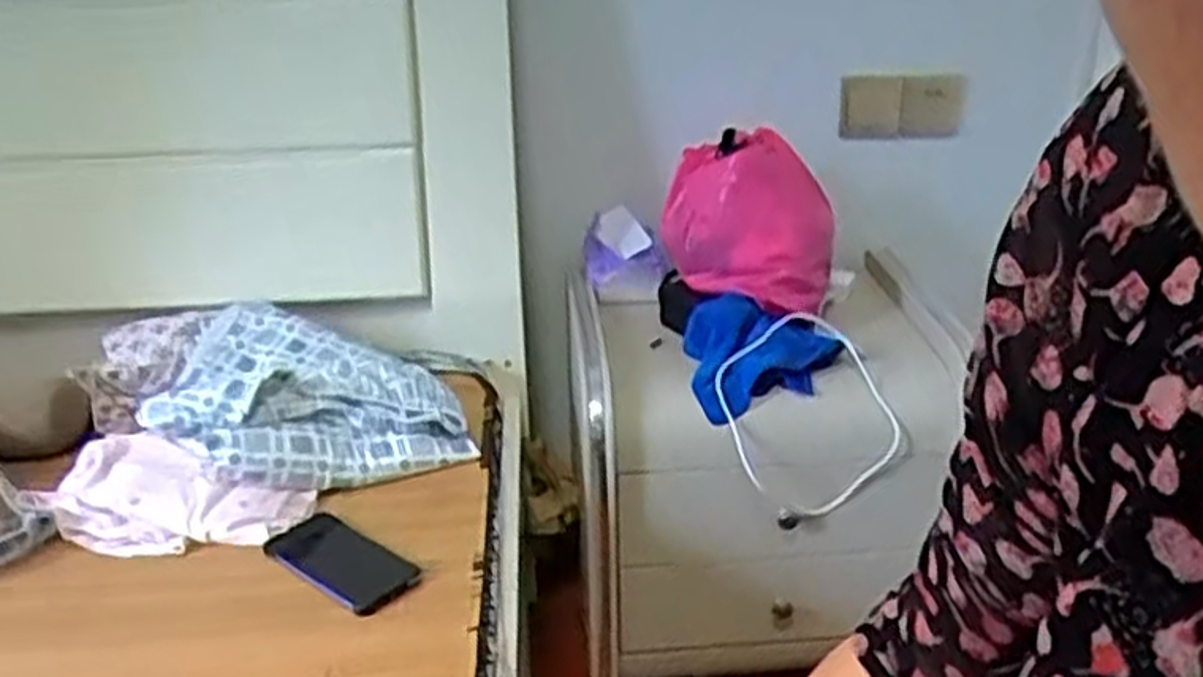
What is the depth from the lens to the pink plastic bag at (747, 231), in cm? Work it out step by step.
Edges: (766, 126), (766, 310)
Actual size across the view ≈ 22.6 cm
Size in pixels = 310 - 126 = 184 px
Focal length ≈ 1070 px
Distance from the camera = focal length * actual size / size in pixels = 1070 * 22.6 / 184 = 131.4 cm
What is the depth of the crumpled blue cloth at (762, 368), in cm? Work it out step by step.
Edges: (682, 349), (844, 349)
Actual size across the view ≈ 18.7 cm
Size in pixels = 844 - 682 = 162 px
Distance from the camera = focal length * actual size / size in pixels = 1070 * 18.7 / 162 = 123.5 cm
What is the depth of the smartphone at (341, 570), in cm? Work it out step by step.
Edges: (263, 546), (420, 576)
Actual size across the view ≈ 15.3 cm
Size in pixels = sqrt((420 - 263)^2 + (576 - 546)^2) = 160 px
Distance from the camera = focal length * actual size / size in pixels = 1070 * 15.3 / 160 = 102.3 cm
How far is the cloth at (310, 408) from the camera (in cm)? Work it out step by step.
Edges: (193, 344), (476, 458)
Actual size across the view ≈ 34.4 cm
Size in pixels = sqrt((476 - 193)^2 + (458 - 344)^2) = 305 px
Distance from the camera = focal length * actual size / size in pixels = 1070 * 34.4 / 305 = 120.7 cm
